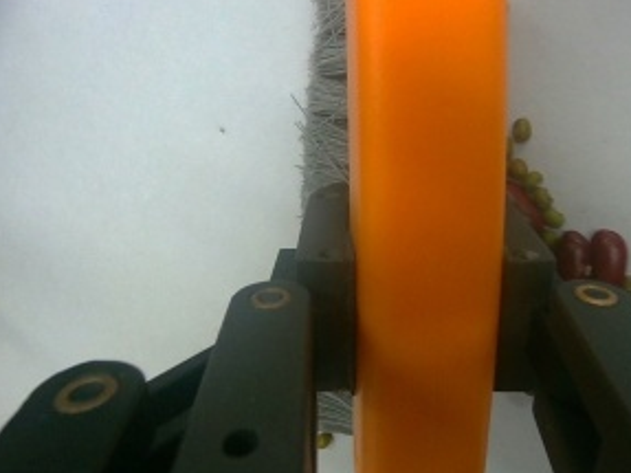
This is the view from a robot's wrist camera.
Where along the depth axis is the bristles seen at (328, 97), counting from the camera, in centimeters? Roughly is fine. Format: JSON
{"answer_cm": 12}
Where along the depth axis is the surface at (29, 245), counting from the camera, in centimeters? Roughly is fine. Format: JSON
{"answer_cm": 20}
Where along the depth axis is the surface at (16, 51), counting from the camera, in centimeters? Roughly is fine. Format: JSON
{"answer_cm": 20}
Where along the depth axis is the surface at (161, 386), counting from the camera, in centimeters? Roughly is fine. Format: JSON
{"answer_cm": 7}
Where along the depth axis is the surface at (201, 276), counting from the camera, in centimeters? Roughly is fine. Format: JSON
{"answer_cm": 16}
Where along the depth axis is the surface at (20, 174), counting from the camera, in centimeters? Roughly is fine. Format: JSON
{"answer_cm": 20}
